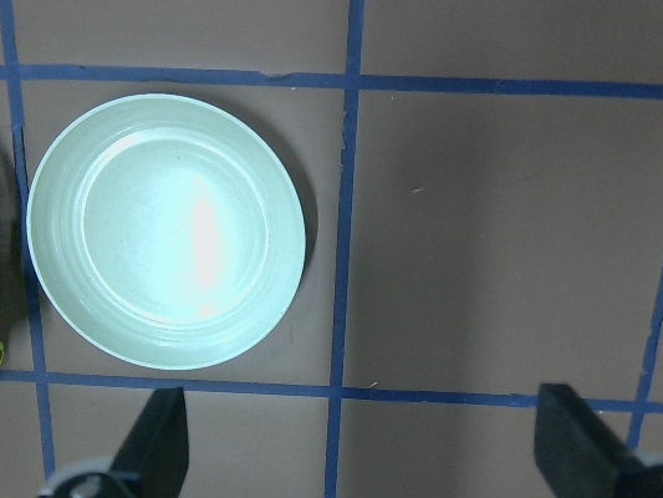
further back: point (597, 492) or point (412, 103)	point (412, 103)
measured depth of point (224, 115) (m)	0.38
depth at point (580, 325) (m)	0.44
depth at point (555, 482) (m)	0.13
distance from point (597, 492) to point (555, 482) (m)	0.02
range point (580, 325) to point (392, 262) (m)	0.15
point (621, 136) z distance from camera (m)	0.41
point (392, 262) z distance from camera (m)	0.43
